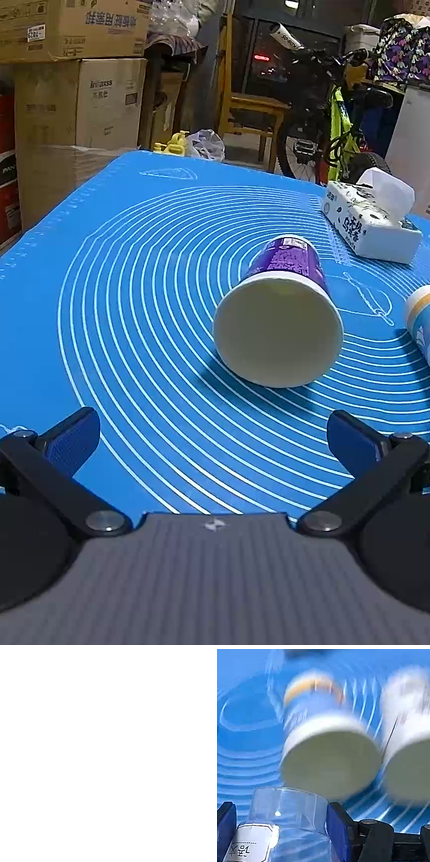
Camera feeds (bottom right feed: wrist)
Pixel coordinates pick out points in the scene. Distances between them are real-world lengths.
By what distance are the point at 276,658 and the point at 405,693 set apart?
21.3 centimetres

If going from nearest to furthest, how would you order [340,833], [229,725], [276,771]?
[340,833] < [276,771] < [229,725]

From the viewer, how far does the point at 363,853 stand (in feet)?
0.258

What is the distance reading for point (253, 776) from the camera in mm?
231

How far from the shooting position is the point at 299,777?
0.587ft

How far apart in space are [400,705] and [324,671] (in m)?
0.153

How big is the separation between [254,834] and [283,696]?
19.3cm

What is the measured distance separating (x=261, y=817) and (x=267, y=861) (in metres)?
0.021

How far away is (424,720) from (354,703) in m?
0.119

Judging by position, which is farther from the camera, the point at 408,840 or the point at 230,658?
the point at 230,658

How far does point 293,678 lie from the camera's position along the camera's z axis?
0.300 m

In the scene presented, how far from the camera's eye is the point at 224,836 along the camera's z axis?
0.105m

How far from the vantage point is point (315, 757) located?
0.170 m

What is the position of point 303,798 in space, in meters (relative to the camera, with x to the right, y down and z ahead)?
(-0.009, 0.020, 0.131)

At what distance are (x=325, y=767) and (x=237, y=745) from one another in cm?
11.5

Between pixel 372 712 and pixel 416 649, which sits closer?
pixel 372 712

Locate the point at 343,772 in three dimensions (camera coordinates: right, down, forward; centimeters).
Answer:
(1.3, 1.1, 18.2)

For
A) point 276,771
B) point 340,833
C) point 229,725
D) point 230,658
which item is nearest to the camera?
point 340,833

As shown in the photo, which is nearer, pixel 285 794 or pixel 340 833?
pixel 340 833

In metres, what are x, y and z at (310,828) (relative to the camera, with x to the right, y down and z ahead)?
(-0.005, 0.032, 0.124)

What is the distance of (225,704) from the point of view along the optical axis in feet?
0.986

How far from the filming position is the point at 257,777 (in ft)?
0.752

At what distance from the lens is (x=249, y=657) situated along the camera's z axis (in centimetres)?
35.1
